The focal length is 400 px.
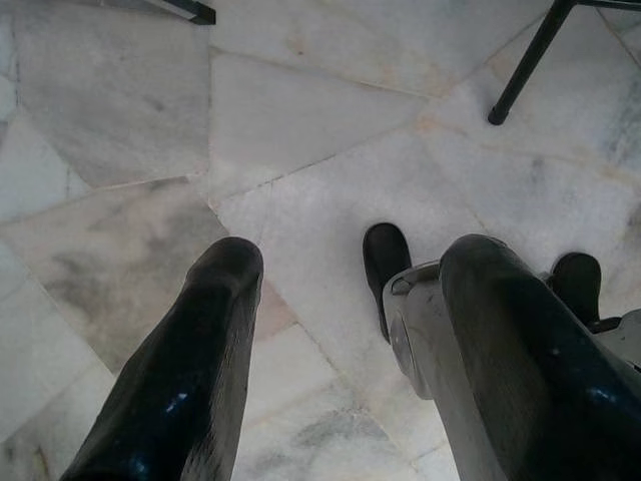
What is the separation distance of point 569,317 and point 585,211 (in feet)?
2.121

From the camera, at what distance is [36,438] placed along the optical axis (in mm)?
703

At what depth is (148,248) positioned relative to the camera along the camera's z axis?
2.113 ft

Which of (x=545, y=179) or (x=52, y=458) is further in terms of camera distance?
(x=52, y=458)

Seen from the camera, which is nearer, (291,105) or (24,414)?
(291,105)

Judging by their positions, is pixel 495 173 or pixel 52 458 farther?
pixel 52 458

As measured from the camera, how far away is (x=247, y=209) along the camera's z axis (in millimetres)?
631

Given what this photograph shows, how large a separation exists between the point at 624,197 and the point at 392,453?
528 mm

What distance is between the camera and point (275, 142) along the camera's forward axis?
0.619 m

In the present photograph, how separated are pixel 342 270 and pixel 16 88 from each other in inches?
23.08

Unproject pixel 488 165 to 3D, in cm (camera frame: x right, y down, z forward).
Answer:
(24.3, -12.0, 61.0)

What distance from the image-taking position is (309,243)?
63.1 centimetres

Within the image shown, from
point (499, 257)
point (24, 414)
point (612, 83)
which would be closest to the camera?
point (499, 257)

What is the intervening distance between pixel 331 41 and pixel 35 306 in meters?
0.639

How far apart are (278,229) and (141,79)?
12.32 inches

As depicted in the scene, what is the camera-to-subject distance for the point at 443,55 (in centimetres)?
59.9

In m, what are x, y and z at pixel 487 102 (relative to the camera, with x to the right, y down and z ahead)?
(0.239, -0.212, 0.601)

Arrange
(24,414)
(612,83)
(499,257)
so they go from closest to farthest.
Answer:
(499,257), (612,83), (24,414)

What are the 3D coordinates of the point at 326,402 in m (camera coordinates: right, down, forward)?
(0.000, 0.249, 0.650)

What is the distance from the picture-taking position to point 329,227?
0.628 metres

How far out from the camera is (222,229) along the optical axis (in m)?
0.635

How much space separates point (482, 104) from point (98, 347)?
71.9cm

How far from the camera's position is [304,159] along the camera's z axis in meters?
0.620
